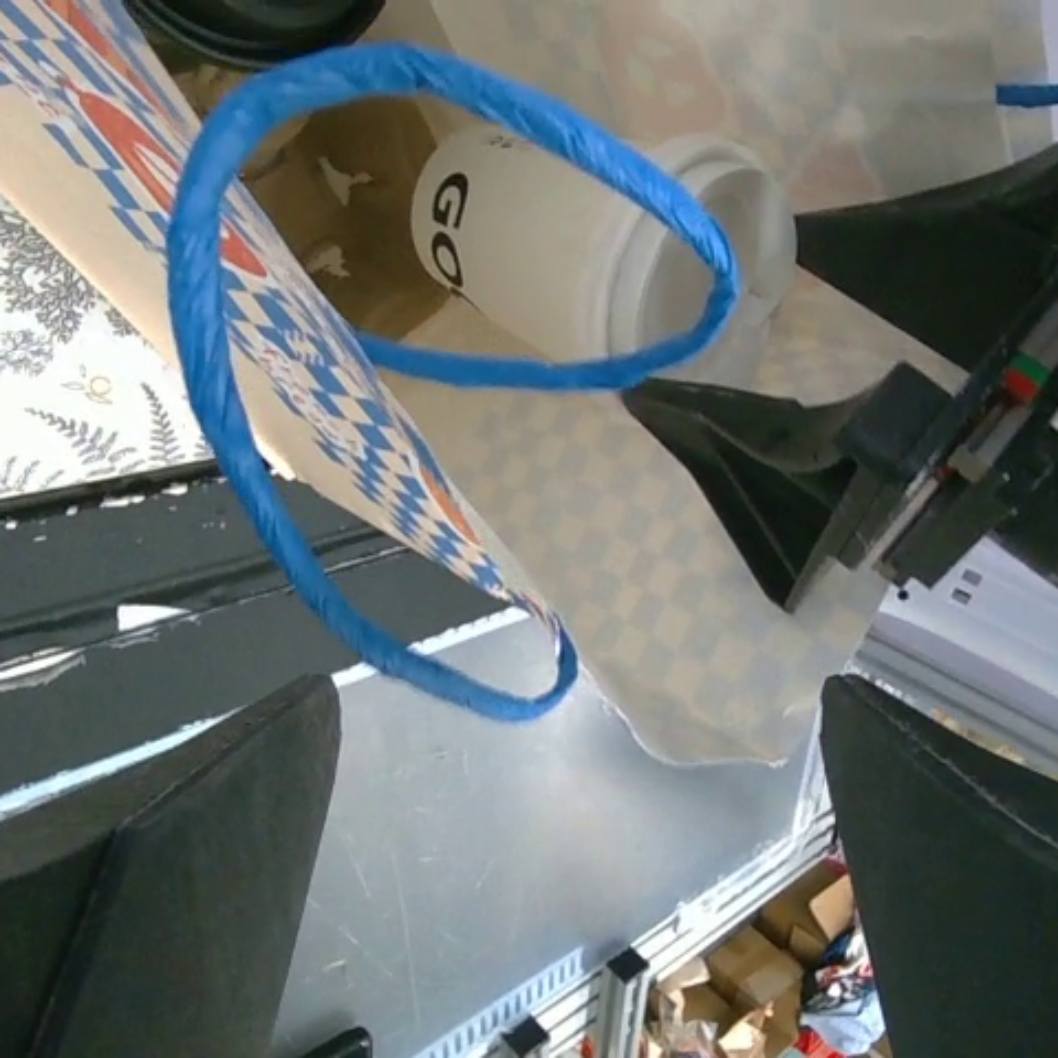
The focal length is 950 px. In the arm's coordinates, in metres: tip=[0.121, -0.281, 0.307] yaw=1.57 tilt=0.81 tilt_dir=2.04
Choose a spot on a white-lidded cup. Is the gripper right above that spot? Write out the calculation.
White-lidded cup: at (558, 258)
Spot straight below the gripper: (21, 278)
Error right in the picture ≈ 0.097 m
Error up in the picture ≈ 0.023 m
Picture right, in the arm's axes = (cos(yaw), sin(yaw)) = (cos(1.57), sin(1.57)) = (0.001, 1.000)
Picture up, in the arm's axes = (-sin(yaw), cos(yaw)) = (-1.000, 0.001)
Move = error right × picture right + error up × picture up = 0.097 × (0.001, 1.000) + 0.023 × (-1.000, 0.001) = (-0.023, 0.097) m
New position = tip + move = (0.121, -0.281) + (-0.023, 0.097) = (0.098, -0.184) m
Distance to move = √((-0.023)² + 0.097²) = 0.100 m
Lined up (within 0.02 m)? 0.100 ≥ 0.02, so no
